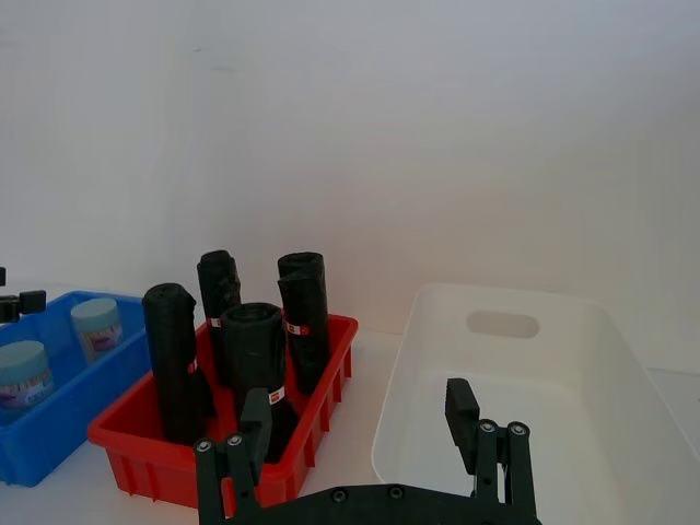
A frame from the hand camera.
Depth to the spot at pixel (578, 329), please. Approx. 45.4cm
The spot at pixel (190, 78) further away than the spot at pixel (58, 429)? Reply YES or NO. YES
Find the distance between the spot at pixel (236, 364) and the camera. Approx. 33.5cm
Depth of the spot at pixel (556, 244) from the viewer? Approx. 50.5cm
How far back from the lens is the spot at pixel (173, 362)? Approx. 37.6cm
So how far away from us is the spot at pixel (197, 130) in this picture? Approx. 58.6cm
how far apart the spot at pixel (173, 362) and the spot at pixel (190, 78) Approx. 38.2cm
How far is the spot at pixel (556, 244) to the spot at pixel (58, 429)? Approx. 55.1cm
